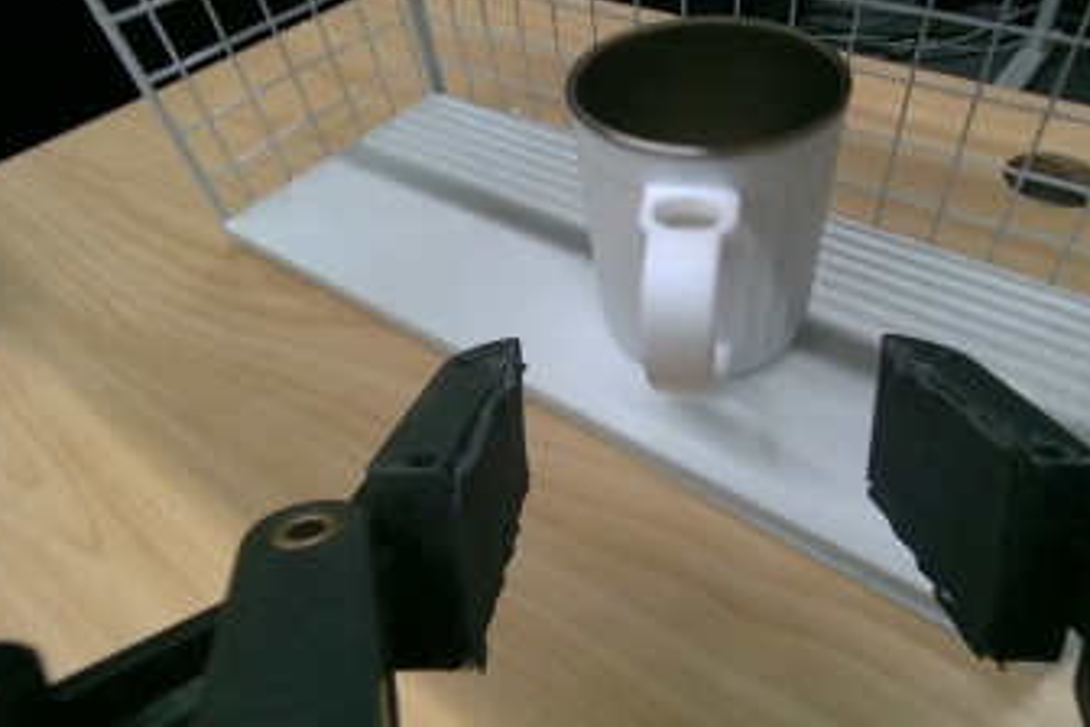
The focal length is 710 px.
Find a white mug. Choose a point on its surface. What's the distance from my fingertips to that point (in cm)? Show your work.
Where the fingertips would meet: pixel (696, 378), depth ≈ 11.2 cm
White mug: pixel (705, 98), depth ≈ 26.5 cm
Ahead = object depth − fingertip depth = 26.5 − 11.2 = 15.3 cm
Right of the fingertips ≈ 1.5 cm
Down from the fingertips ≈ -9.6 cm
Distance = √(ahead² + right² + down²) = √(15.3² + 1.5² + (-9.6)²) = 18.1 cm
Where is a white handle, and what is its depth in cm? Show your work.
Pixel: (686, 219)
Opposite edges: (689, 186), (689, 387)
Size in pixels = 387 − 186 = 201 px
Actual size ≈ 5.6 cm
Distance from the camera = focal length × actual size ÷ size in pixels = 710 × 5.6 ÷ 201 = 19.8 cm
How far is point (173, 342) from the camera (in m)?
0.317
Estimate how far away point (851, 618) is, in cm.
21.8
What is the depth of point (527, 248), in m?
0.323
